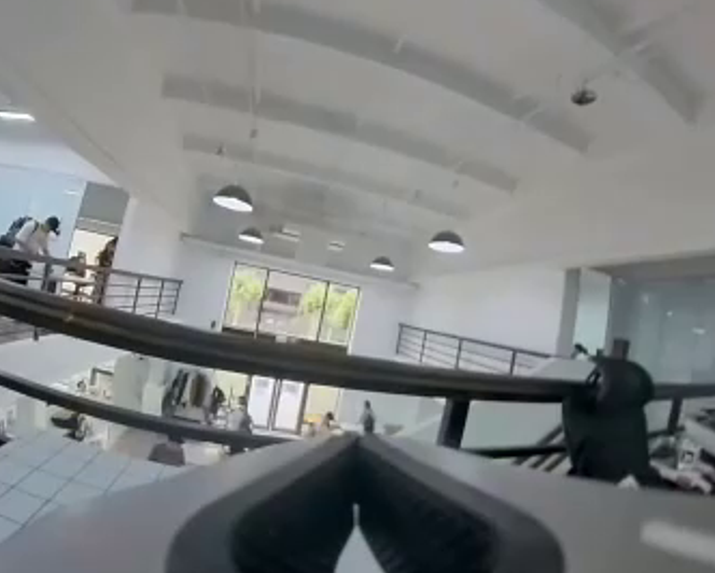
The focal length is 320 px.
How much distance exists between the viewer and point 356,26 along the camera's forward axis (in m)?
2.651

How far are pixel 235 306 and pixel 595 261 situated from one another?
604.2cm

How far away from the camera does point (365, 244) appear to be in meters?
6.579

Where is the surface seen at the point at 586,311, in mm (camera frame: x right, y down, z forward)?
(3411, 388, 4293)

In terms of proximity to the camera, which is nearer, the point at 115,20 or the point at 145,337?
the point at 145,337

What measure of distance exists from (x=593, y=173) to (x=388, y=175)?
3135 mm

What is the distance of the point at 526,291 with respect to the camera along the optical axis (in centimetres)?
459.0

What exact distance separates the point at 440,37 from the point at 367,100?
4.386ft

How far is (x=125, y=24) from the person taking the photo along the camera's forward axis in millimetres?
2422

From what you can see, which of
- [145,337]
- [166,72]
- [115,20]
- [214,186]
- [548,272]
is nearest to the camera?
[145,337]

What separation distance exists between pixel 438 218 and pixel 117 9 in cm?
579.0

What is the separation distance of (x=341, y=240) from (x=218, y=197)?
312.6 cm

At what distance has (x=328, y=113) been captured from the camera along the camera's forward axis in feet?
13.695

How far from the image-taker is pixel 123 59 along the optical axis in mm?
2700

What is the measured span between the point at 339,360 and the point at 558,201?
15.638 feet

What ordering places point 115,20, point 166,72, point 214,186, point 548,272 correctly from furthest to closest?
point 214,186
point 548,272
point 166,72
point 115,20

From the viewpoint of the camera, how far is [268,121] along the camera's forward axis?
422.0 cm

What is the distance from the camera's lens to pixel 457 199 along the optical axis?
551.8 centimetres

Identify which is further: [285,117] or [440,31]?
[285,117]

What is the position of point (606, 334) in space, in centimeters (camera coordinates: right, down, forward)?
(354.8, 71.3, 400.5)

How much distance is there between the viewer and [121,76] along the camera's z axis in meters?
2.816

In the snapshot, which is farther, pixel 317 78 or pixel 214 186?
pixel 214 186

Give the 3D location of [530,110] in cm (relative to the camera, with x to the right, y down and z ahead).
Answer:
(202.7, -201.9, 324.0)
